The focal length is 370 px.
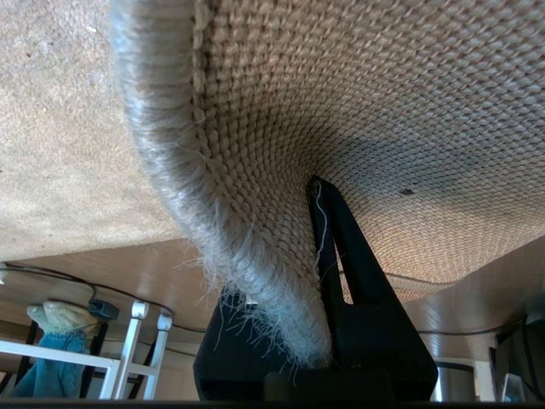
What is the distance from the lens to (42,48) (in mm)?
233

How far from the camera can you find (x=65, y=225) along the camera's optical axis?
512 mm

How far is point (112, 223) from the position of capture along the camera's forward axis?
492 mm

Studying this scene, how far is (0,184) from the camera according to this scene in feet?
1.36

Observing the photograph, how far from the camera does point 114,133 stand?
30.9 centimetres

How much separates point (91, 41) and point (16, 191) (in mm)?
290

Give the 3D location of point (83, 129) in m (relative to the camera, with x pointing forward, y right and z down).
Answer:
(0.307, -0.159, -0.063)

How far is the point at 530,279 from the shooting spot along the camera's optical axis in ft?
1.75

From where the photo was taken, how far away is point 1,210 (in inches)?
19.10

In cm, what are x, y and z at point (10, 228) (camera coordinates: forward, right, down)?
(54.8, -39.7, 3.7)

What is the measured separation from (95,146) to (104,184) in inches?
2.92

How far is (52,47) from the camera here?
9.13 inches

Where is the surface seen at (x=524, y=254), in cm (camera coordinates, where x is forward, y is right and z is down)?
(47.7, 32.2, 6.5)

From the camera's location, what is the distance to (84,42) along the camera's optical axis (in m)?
0.23
